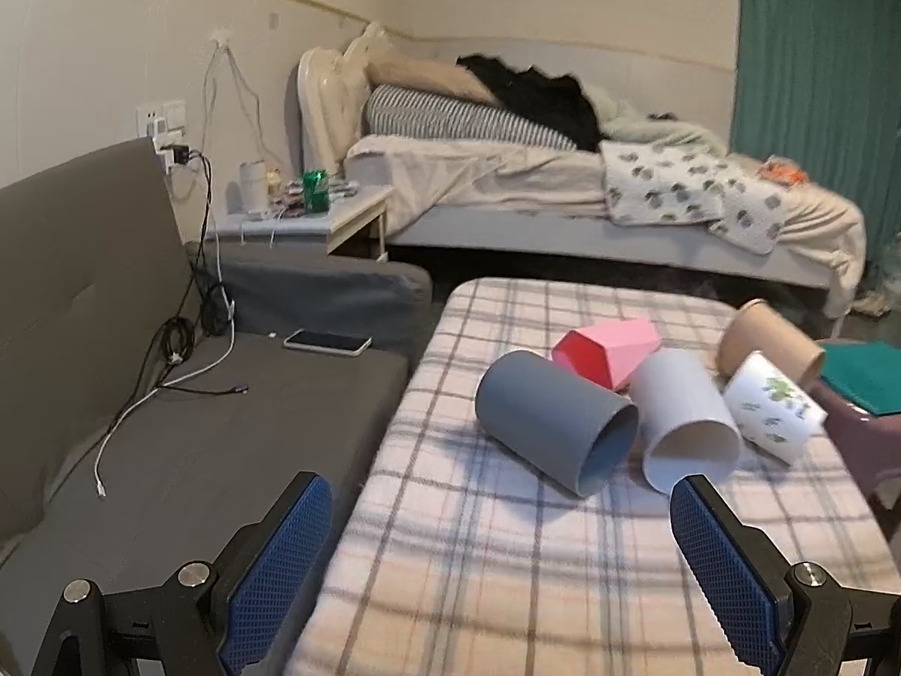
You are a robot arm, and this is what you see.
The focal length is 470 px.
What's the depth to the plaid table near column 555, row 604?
9.1 inches
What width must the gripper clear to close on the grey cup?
2.7 inches
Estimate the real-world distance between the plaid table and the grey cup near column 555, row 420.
4.4 inches
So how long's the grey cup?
4.7 inches
